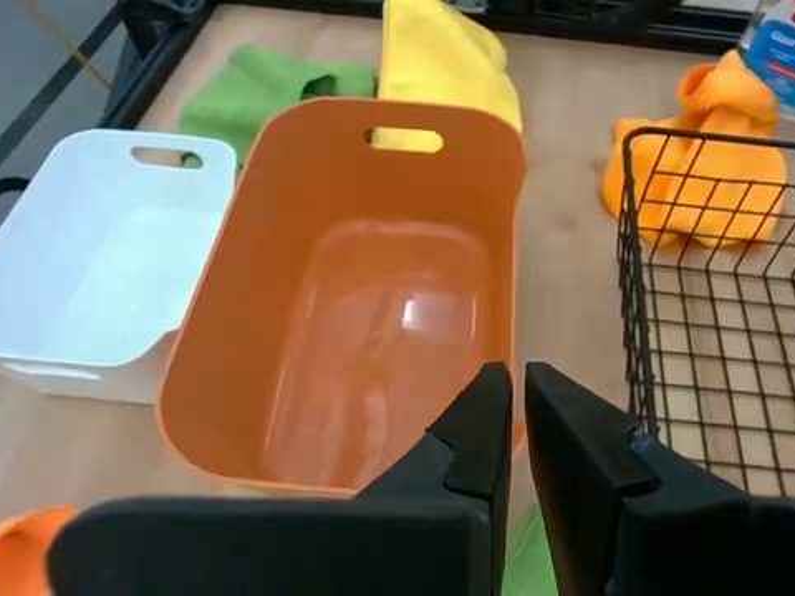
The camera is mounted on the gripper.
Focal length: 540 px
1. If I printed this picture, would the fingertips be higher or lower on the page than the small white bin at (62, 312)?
lower
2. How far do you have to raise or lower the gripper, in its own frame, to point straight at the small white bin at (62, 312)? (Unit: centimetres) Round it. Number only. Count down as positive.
9
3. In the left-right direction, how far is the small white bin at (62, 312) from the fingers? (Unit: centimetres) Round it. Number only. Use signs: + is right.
-32
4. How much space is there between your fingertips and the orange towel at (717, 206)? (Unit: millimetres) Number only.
439
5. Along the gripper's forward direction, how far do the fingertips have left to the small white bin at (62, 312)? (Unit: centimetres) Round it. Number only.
28
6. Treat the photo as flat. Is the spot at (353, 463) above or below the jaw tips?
below
